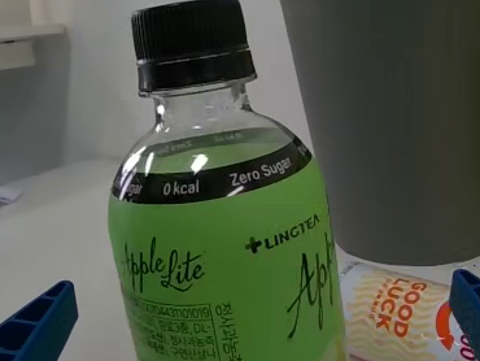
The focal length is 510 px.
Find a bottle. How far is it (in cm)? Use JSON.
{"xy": [223, 249], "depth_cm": 11.9}
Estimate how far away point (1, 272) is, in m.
0.52
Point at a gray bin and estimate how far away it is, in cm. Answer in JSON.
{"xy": [409, 103], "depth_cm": 36.6}
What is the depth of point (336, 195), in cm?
43.2
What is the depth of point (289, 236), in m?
0.12
